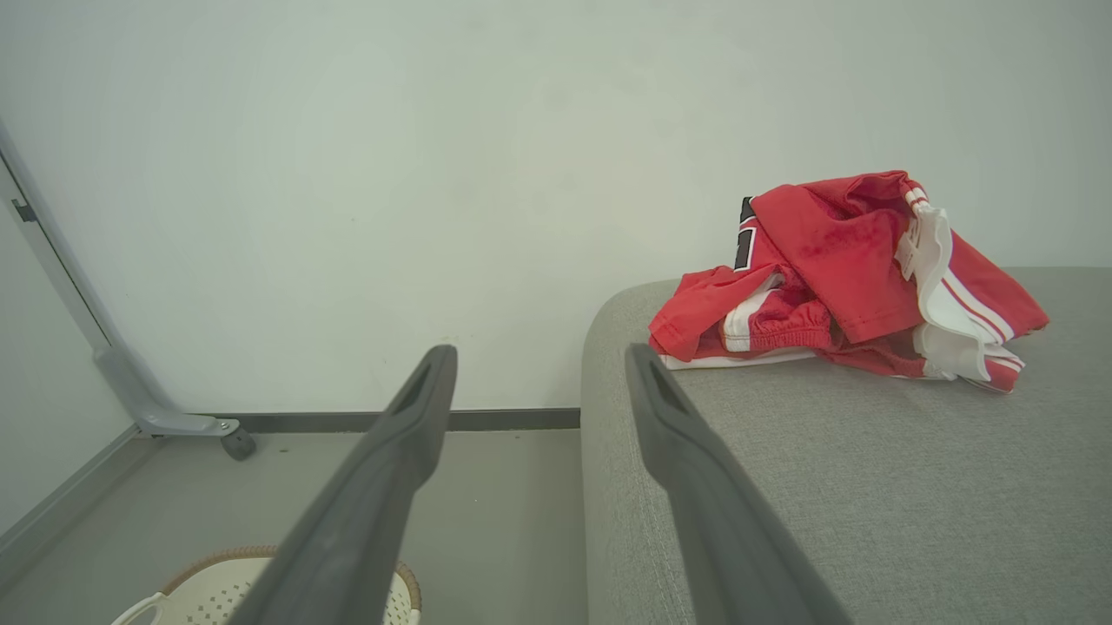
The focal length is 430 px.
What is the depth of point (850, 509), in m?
0.262
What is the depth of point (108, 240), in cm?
66.5
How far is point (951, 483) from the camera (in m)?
0.263
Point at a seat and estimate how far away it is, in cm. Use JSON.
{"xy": [870, 469], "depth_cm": 28.2}
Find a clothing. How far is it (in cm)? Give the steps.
Position in the image: (843, 277)
Edges: (846, 365), (859, 175)
Span in the image = √((859 − 846)² + (365 − 175)²) = 190 px
Actual span ≈ 15.6 cm
Depth = focal length × actual span / span in the image = 430 × 15.6 / 190 = 35.3 cm
